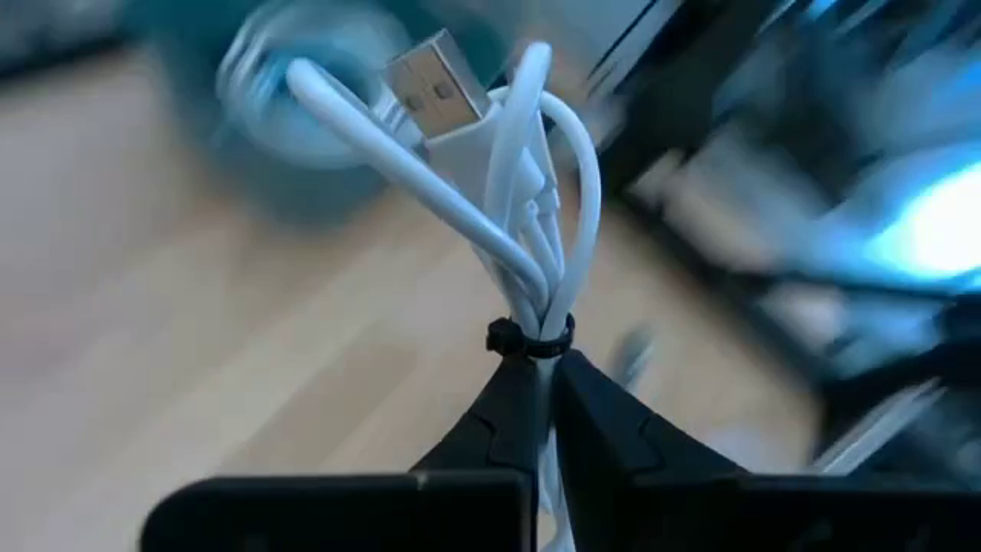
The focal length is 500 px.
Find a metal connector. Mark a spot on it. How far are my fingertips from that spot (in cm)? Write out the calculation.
Where the fingertips would meet: pixel (540, 368), depth: about 11.0 cm
Metal connector: pixel (437, 89), depth: about 8.9 cm
Forward = object depth - fingertip depth = 8.9 - 11.0 = -2.1 cm
Right of the fingertips: about -2.0 cm
Down from the fingertips: about -5.3 cm
Distance = sqrt(forward^2 + right^2 + down^2) = sqrt((-2.1)^2 + (-2.0)^2 + (-5.3)^2) = 6.0 cm
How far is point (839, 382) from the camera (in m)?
0.55
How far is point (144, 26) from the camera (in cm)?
32.3
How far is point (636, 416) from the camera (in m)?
0.07
